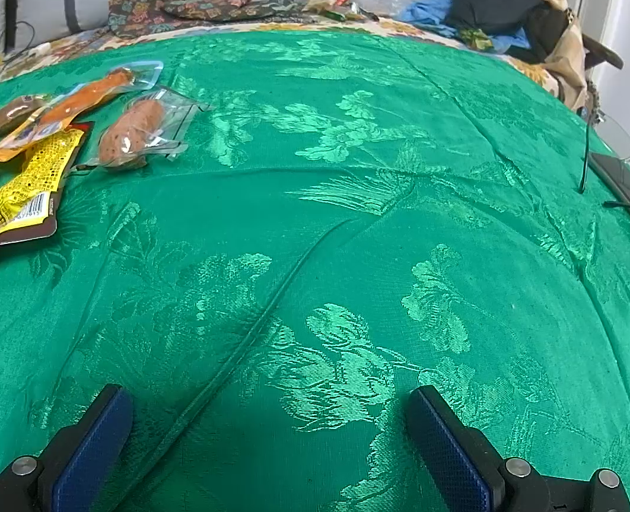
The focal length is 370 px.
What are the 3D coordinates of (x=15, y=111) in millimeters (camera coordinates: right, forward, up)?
(-261, 231, 141)

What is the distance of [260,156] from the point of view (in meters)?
0.207

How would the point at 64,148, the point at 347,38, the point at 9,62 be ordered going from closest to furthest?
the point at 64,148 → the point at 347,38 → the point at 9,62

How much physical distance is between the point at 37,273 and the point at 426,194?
0.672 ft

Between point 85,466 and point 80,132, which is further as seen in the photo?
point 80,132

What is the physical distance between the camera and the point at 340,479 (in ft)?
0.319

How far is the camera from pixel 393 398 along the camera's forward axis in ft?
0.384

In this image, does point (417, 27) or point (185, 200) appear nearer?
point (185, 200)

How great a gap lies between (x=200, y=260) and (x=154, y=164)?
0.086 meters

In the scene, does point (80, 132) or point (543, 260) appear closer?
point (543, 260)

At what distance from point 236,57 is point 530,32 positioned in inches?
42.11

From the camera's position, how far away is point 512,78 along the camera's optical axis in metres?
0.425

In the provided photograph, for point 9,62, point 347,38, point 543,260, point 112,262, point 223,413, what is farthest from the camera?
point 9,62

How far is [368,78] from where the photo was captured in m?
0.315

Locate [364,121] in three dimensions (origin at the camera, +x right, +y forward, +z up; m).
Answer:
(0.037, 0.249, 0.095)

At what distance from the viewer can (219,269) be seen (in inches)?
5.80

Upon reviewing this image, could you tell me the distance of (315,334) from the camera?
13.1 centimetres

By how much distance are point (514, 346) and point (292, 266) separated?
10.1 centimetres

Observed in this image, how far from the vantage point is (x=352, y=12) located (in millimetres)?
857

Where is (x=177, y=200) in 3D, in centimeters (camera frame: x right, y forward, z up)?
(-6.9, 17.6, 2.9)

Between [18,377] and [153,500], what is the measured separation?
7.5 centimetres

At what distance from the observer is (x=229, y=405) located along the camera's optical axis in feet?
0.360

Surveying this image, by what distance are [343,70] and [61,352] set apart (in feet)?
1.081
